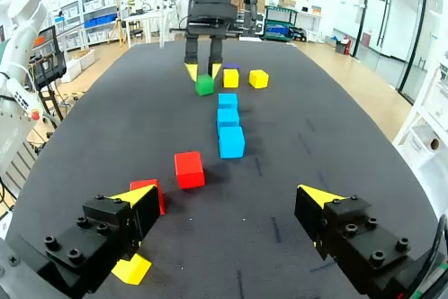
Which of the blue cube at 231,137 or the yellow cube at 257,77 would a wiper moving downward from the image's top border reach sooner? The yellow cube.
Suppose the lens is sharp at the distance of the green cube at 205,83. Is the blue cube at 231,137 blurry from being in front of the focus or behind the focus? In front of the focus.
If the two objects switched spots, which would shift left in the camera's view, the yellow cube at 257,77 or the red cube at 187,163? The yellow cube.
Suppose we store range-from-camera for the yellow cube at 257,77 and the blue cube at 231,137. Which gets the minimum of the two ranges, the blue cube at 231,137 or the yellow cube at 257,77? The blue cube.
